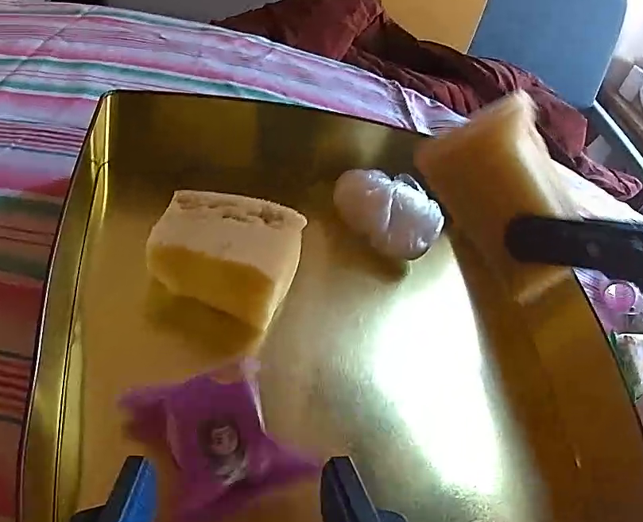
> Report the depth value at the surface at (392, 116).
Approximately 17.7 in.
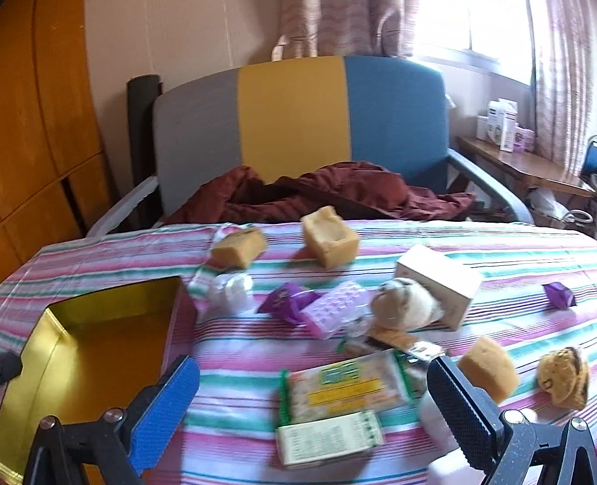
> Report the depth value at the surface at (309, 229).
Approximately 14.7 in.
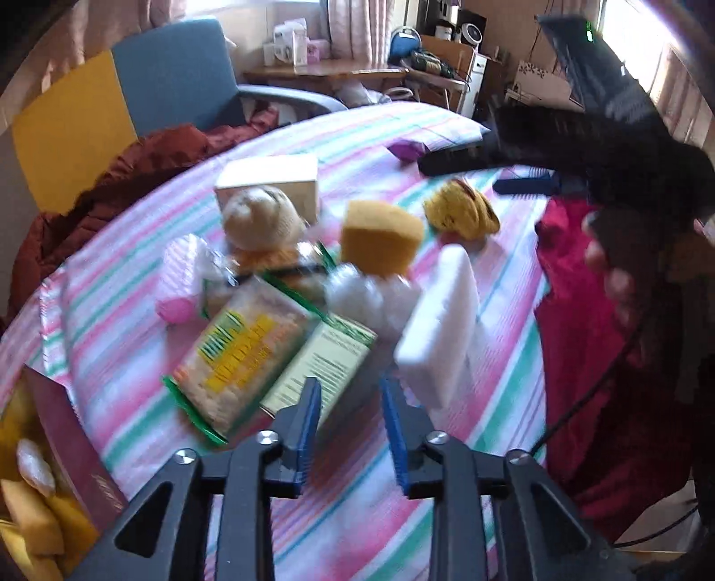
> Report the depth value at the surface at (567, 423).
Approximately 5.8 in.
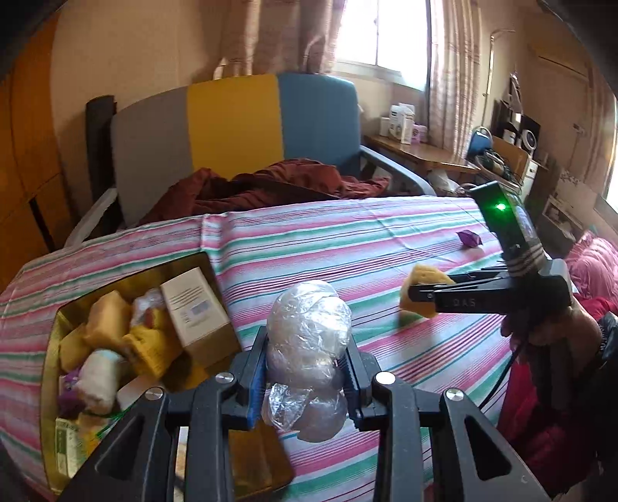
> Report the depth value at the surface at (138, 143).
Approximately 27.7 in.
